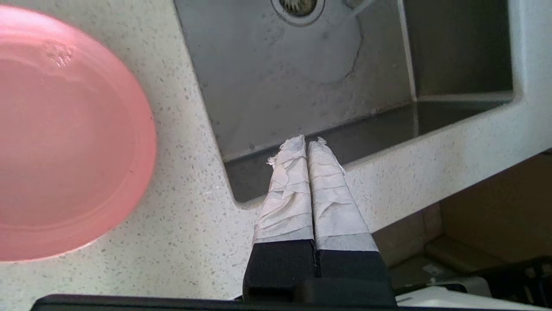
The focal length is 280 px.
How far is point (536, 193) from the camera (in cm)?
101.6
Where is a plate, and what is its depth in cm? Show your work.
Location: (64, 138)
Opposite edges: (78, 29), (78, 248)
Size in the image = 248 - 29 = 219 px
True size: about 17.9 cm
Depth = focal length * true size / size in the image = 280 * 17.9 / 219 = 22.9 cm
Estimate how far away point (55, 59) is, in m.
0.235
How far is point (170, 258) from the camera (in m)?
0.295
